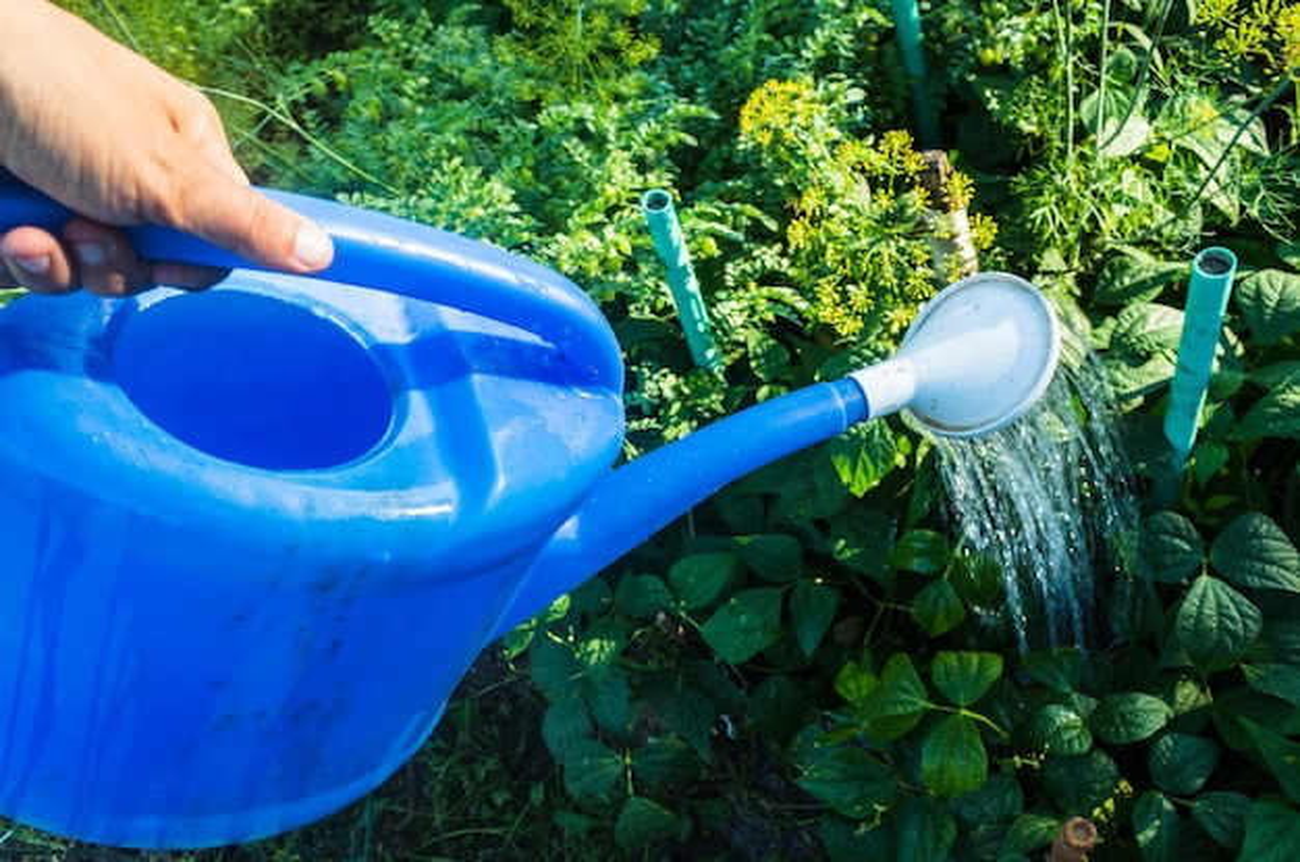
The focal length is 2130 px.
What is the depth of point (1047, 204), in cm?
145.1
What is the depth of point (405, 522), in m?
1.040
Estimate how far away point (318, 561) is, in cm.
103.2
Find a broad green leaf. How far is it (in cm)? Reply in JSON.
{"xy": [850, 782], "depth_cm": 133.0}
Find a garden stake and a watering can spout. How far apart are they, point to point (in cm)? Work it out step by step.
Garden stake: at (1197, 356), depth ≈ 128.2 cm
Watering can spout: at (925, 376), depth ≈ 126.2 cm
Gap across the image ≈ 16.7 cm
Depth gap = 128.2 − 126.2 = 2.0 cm
Straight-line distance = √(gap across the image² + depth gap²) = √(16.7² + 2.0²) = 16.8 cm
